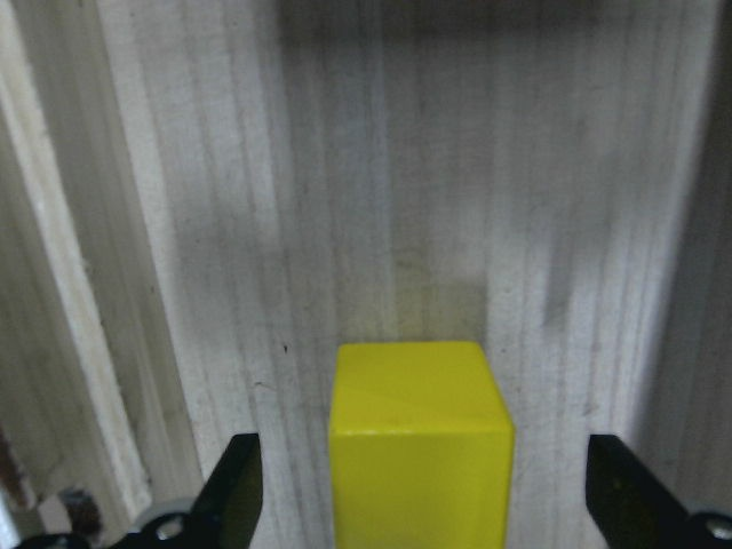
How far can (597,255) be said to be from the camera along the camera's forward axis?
0.17 metres

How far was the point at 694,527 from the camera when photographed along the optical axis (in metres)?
0.10

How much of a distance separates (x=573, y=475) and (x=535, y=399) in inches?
1.44

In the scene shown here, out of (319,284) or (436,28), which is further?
(319,284)

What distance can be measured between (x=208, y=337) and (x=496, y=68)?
0.12 meters

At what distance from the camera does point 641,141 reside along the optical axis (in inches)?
6.14

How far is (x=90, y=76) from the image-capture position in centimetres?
14.0

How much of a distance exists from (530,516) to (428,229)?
0.392 feet

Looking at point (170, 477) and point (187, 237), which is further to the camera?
point (170, 477)

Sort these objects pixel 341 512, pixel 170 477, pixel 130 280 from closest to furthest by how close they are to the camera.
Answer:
pixel 341 512 → pixel 130 280 → pixel 170 477

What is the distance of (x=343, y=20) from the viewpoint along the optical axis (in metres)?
0.14

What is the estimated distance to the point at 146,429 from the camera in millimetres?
171

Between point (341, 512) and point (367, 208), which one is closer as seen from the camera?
point (341, 512)

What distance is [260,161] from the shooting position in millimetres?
154

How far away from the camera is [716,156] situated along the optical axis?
0.16m

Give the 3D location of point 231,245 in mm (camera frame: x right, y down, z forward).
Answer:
(-44, -8, 162)

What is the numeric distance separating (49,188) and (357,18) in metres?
0.09

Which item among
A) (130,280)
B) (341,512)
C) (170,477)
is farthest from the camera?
(170,477)

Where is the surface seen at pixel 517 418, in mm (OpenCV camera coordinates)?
(49, 50, 185)

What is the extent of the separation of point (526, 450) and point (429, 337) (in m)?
0.06

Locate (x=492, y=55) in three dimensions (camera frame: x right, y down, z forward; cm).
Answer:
(3.2, -6.0, 14.7)

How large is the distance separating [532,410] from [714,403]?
65 mm

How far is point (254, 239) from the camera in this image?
0.16 meters
